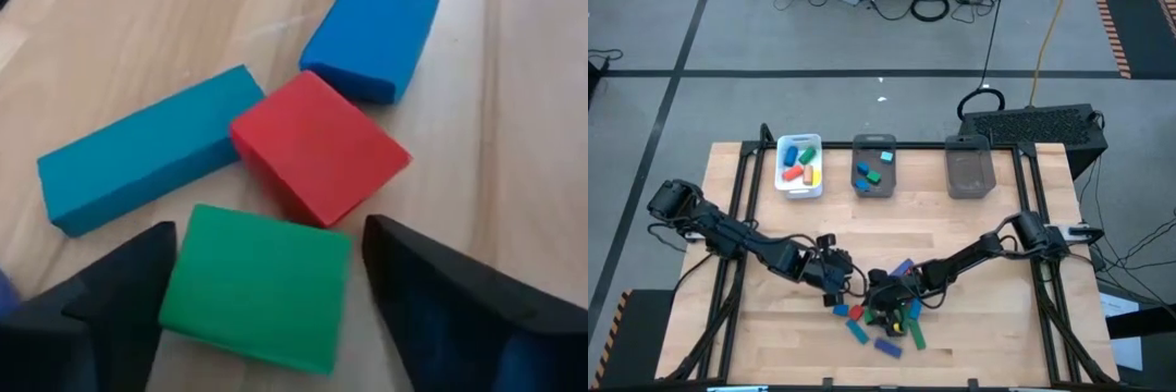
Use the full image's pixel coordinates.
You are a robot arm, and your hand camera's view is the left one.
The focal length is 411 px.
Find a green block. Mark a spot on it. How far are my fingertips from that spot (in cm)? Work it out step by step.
Where the fingertips would meet: at (274, 235), depth ≈ 10.9 cm
Green block: at (258, 285), depth ≈ 7.8 cm
Forward = object depth - fingertip depth = 7.8 - 10.9 = -3.1 cm
Right of the fingertips ≈ -0.6 cm
Down from the fingertips ≈ 0.4 cm
Straight-line distance = √(forward² + right² + down²) = √((-3.1)² + (-0.6)² + 0.4²) = 3.2 cm
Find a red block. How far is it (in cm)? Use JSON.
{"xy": [320, 144], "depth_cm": 9.3}
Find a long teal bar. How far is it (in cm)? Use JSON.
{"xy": [149, 148], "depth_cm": 10.8}
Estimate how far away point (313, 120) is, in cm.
9.6
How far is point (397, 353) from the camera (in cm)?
8.7
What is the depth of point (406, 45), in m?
0.10
